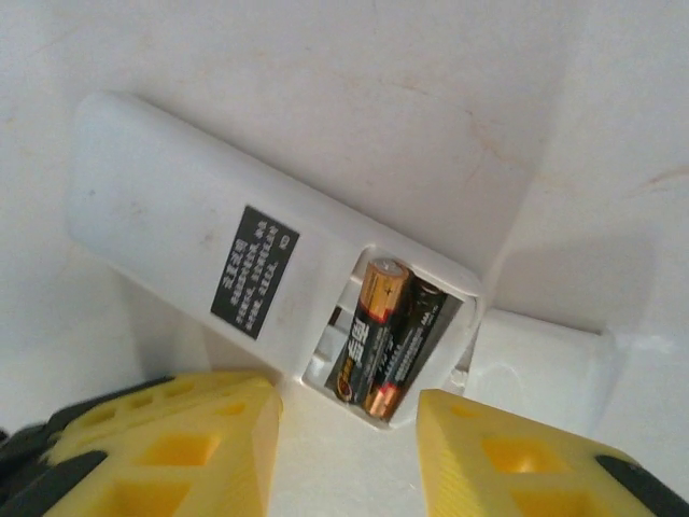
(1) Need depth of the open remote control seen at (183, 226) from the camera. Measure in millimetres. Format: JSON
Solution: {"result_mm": 123}
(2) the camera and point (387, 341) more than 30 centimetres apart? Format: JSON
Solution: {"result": false}
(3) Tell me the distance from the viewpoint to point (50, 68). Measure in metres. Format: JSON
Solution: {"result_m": 0.147}
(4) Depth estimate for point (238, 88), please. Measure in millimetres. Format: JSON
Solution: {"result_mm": 126}
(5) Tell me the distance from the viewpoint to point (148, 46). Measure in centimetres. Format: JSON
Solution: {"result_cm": 13.2}
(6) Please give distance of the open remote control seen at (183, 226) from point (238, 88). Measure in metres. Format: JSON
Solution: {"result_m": 0.044}
